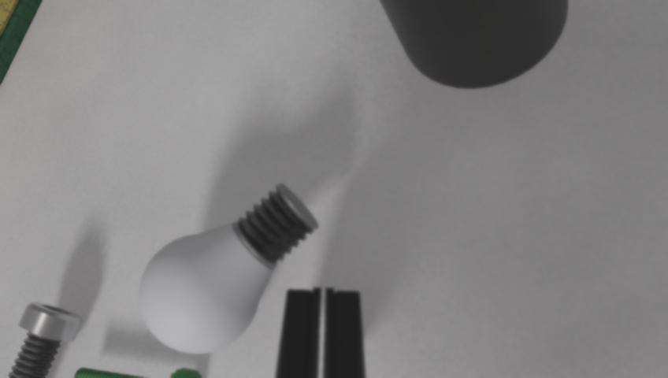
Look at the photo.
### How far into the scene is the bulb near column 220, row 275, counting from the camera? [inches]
4.2in

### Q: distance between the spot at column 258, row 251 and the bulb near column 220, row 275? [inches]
0.3in

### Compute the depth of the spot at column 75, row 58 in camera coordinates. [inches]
6.7in

